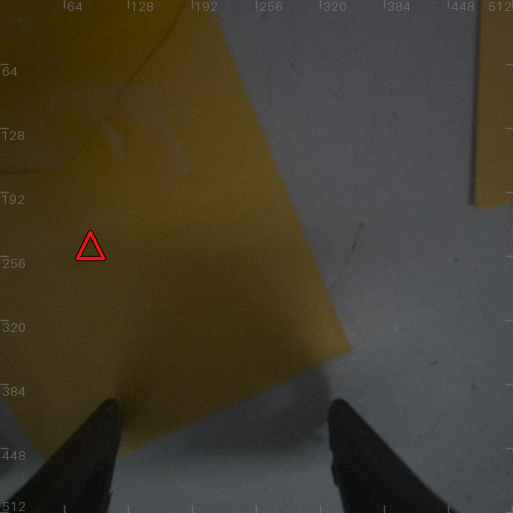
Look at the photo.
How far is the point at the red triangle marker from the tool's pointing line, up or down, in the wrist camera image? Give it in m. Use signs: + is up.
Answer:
0.05
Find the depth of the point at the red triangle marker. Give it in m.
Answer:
0.09
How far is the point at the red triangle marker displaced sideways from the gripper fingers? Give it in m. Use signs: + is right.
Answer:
-0.04
